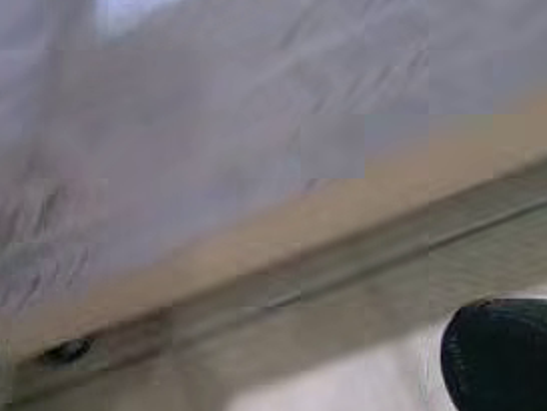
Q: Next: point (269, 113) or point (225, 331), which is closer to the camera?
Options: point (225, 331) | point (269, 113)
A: point (269, 113)
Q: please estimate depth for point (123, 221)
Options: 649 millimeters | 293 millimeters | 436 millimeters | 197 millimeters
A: 436 millimeters
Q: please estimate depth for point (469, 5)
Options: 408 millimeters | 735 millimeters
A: 408 millimeters
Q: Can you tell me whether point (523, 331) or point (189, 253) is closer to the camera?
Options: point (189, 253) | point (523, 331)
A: point (523, 331)
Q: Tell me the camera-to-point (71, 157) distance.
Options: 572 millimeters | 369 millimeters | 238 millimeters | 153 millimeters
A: 369 millimeters
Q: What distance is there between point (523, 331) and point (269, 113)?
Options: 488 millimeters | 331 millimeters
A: 331 millimeters
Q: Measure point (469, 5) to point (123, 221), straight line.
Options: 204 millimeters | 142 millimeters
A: 204 millimeters
